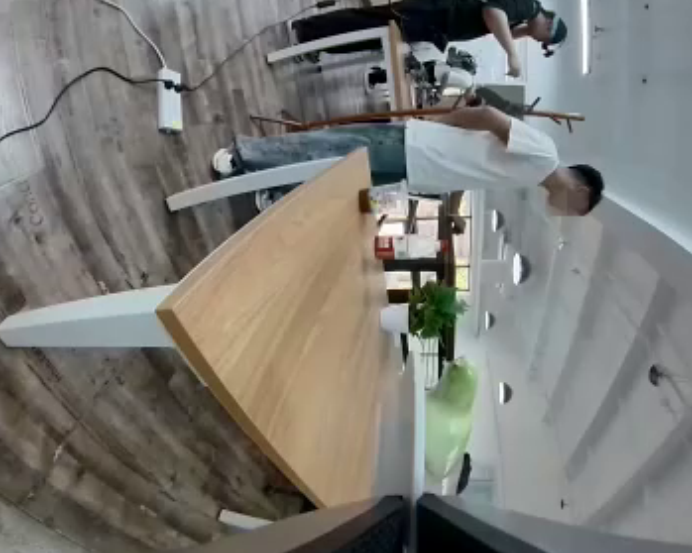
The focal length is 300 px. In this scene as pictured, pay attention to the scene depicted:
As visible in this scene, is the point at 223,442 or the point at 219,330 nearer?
the point at 219,330

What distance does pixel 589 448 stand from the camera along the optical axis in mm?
3305

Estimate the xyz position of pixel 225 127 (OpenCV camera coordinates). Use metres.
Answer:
(-0.550, -0.678, 1.351)

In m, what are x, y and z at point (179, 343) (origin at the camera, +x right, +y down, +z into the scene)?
(-0.147, 0.052, 0.251)

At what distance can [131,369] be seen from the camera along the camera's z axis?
83.5 cm

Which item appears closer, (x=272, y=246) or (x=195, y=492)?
(x=272, y=246)

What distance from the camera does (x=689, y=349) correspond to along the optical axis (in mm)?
1730

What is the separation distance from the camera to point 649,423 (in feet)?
6.824

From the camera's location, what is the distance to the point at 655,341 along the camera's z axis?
2.295 metres

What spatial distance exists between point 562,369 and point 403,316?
586.3cm

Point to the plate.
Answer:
[409,446]

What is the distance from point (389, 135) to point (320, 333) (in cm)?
90.5

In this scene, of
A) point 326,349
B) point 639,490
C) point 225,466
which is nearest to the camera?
point 326,349

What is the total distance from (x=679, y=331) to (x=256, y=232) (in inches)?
152.19

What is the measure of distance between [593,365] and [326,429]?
5.272 metres

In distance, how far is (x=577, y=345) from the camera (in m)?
4.308

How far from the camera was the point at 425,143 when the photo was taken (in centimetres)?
109.1

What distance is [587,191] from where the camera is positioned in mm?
1018
